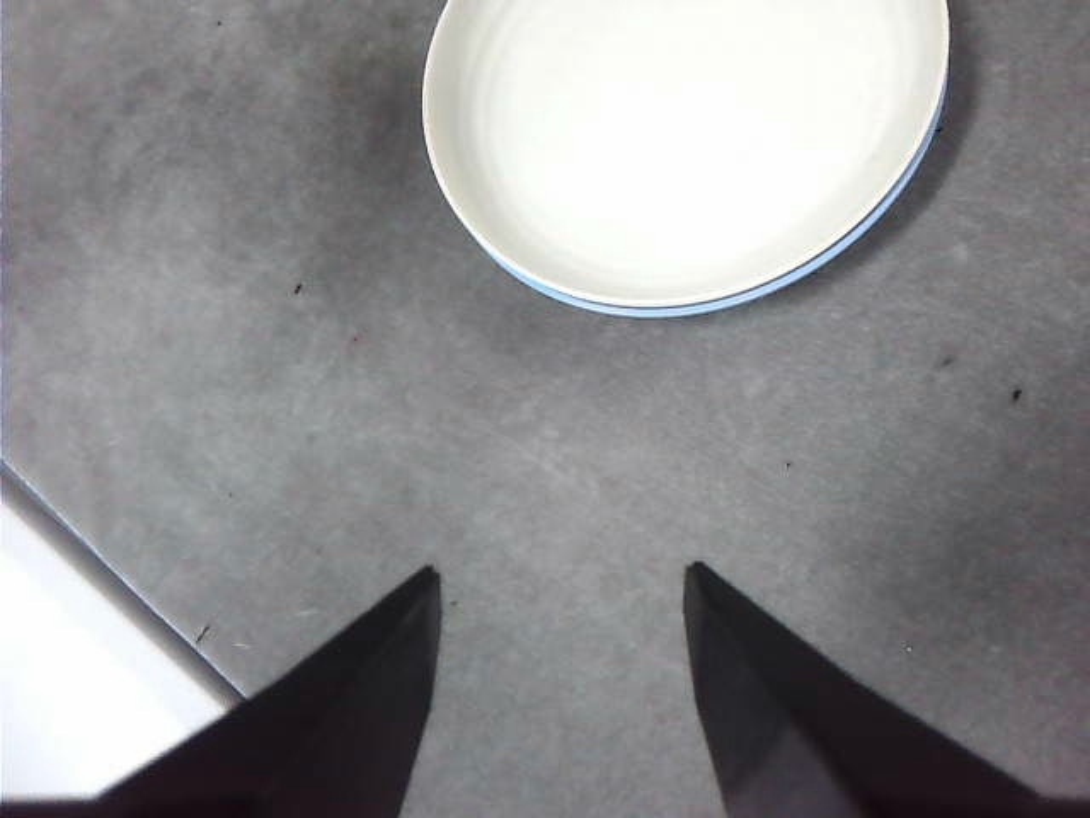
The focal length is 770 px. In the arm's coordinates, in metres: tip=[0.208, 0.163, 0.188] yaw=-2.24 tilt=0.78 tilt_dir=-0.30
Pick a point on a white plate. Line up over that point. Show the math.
White plate: at (682, 138)
Spot straight below the gripper: (710, 643)
Gap right in the image ≈ 0.002 m
Gap up in the image ≈ 0.198 m
Image right, in the arm's axes = (cos(yaw), sin(yaw)) = (cos(-2.24), sin(-2.24)) = (-0.620, -0.784)
Image up, in the arm's axes = (-sin(yaw), cos(yaw)) = (0.784, -0.620)
Move = gap right · image right + gap up · image up = 0.002 · (-0.620, -0.784) + 0.198 · (0.784, -0.620) = (0.154, -0.124) m
Target = tip + move = (0.208, 0.163) + (0.154, -0.124) = (0.362, 0.039) m
Distance to move = √(0.154² + (-0.124)²) = 0.198 m
Lined up to begin with (within 0.02 m)? 0.198 ≥ 0.02, so no
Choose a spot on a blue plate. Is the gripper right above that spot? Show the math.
Blue plate: at (690, 307)
Spot straight below the gripper: (710, 643)
Gap right in the image ≈ 0.002 m
Gap up in the image ≈ 0.119 m
Image right, in the arm's axes = (cos(yaw), sin(yaw)) = (cos(-2.24), sin(-2.24)) = (-0.620, -0.784)
Image up, in the arm's axes = (-sin(yaw), cos(yaw)) = (0.784, -0.620)
Move = gap right · image right + gap up · image up = 0.002 · (-0.620, -0.784) + 0.119 · (0.784, -0.620) = (0.092, -0.075) m
Target = tip + move = (0.208, 0.163) + (0.092, -0.075) = (0.300, 0.088) m
Distance to move = √(0.092² + (-0.075)²) = 0.119 m
Lined up (within 0.02 m)? 0.119 ≥ 0.02, so no
